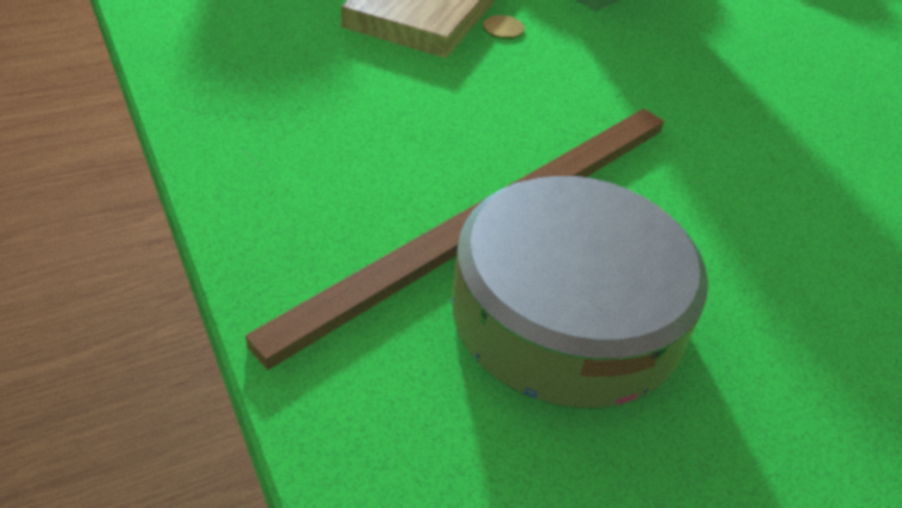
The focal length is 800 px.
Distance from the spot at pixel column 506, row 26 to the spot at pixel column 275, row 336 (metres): 0.244
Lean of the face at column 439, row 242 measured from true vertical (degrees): 90
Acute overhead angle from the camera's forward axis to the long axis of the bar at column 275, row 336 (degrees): 43
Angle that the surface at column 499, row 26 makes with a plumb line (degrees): 90
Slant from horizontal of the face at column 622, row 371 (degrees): 90
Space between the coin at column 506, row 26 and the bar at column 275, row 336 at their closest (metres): 0.089
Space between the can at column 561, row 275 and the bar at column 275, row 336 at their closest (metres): 0.006
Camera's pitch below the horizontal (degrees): 45
